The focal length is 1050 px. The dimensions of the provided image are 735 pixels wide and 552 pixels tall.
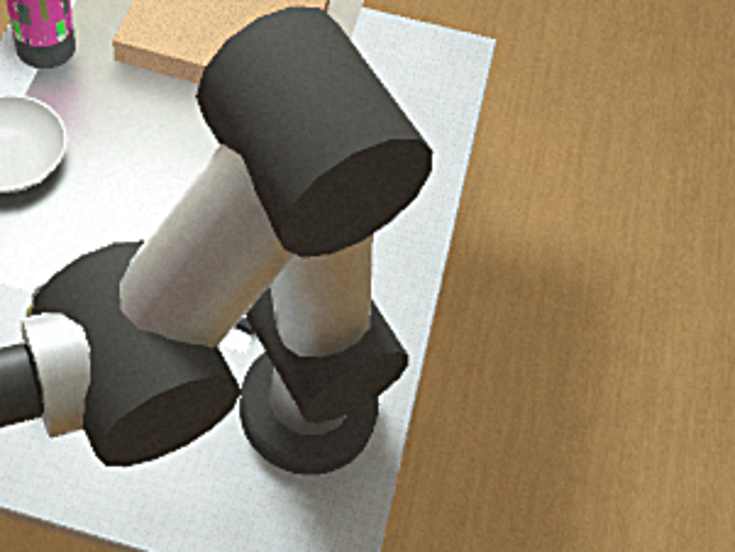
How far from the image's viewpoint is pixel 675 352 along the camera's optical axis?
6.541 ft

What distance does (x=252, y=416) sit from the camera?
40.83 inches

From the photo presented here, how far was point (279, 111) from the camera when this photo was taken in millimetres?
616

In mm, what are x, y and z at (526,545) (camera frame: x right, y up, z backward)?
(258, -443, -1754)

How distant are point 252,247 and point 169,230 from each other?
58mm

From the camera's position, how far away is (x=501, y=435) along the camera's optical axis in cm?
185.2

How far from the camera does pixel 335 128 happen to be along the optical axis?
603 mm

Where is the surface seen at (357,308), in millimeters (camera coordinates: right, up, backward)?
(-8, -26, -830)

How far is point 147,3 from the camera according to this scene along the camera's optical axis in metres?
1.31

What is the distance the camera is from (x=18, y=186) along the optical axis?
1.14 m

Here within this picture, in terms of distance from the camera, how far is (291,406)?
0.99 metres

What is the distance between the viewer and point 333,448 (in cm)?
103.3

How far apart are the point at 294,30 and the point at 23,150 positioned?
26.36 inches

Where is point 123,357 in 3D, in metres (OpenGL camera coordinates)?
(-0.155, -0.052, -0.655)
